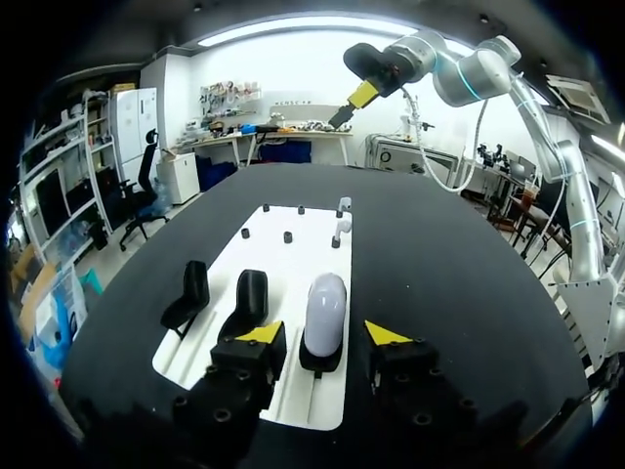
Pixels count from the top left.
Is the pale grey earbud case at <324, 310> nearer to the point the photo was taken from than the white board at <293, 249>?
yes
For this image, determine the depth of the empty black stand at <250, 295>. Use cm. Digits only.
14.6
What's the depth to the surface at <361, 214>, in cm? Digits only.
35.5
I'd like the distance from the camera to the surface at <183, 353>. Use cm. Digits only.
12.2
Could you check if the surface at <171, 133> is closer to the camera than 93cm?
no
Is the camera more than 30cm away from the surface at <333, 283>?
no
